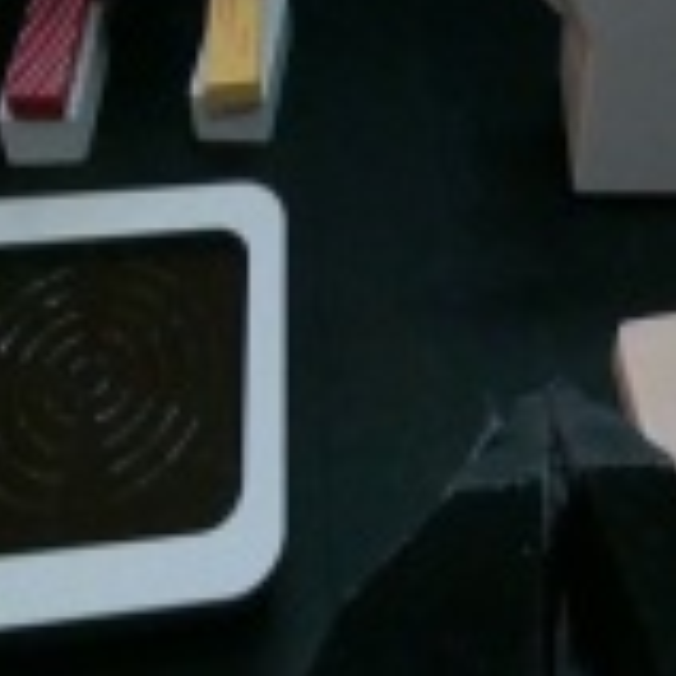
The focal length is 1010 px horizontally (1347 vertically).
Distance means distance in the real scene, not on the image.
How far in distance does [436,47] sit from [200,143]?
13.0cm

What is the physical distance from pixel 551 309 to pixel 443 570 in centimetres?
33.9

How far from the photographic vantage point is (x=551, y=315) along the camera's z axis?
1.382 feet

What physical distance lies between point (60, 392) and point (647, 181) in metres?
0.257

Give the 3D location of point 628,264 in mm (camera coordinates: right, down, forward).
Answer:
(129, -25, 434)

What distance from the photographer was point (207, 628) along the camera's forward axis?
1.171 feet

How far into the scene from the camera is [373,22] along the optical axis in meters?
0.544

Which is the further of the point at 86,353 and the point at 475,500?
the point at 86,353

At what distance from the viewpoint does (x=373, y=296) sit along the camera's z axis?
0.435 meters

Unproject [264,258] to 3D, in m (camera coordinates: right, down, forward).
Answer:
(-0.028, -0.024, 0.407)

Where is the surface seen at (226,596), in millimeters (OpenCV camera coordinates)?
(-34, 61, 327)

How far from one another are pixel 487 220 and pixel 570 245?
0.039m

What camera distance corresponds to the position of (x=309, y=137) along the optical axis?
1.618ft

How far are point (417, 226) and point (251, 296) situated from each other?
0.095 metres

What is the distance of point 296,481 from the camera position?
0.387 m

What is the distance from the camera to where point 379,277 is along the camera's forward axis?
0.441 meters

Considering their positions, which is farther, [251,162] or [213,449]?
[251,162]

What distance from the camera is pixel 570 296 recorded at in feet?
1.399

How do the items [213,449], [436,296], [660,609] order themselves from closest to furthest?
[660,609], [213,449], [436,296]

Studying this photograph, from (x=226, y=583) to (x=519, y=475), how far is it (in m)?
0.228

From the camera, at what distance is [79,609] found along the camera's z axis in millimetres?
328

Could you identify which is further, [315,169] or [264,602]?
[315,169]

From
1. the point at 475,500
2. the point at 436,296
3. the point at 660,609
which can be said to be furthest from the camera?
the point at 436,296
